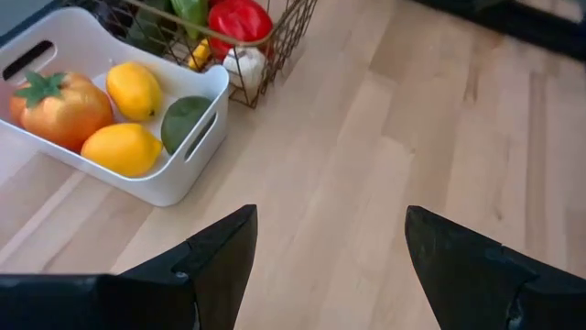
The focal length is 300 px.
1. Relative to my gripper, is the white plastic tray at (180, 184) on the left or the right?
The answer is left.
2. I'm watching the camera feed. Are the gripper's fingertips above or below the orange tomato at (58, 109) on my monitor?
The gripper's fingertips appear below the orange tomato at (58, 109) in the 2D image.
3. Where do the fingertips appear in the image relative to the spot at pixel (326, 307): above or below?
The fingertips appear above the spot at pixel (326, 307) in the image.
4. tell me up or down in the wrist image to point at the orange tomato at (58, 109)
Up, in the image.
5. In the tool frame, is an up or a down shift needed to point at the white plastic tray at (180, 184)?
Shift down.
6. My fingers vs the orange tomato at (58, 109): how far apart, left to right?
Something like 22.2cm to the left.
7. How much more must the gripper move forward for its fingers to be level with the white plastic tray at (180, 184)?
The white plastic tray at (180, 184) is 15.7cm ahead.
